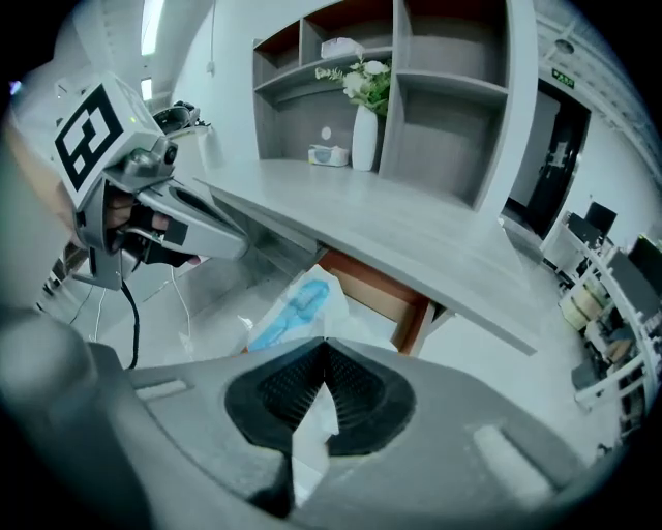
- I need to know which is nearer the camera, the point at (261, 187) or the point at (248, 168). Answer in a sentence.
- The point at (261, 187) is in front.
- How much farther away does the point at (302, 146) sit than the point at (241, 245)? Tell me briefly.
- Something like 47.4 cm.
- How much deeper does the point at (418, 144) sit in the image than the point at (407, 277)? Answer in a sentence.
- The point at (418, 144) is 23.4 cm farther back.
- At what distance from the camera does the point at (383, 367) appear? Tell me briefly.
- About 6.4 cm.
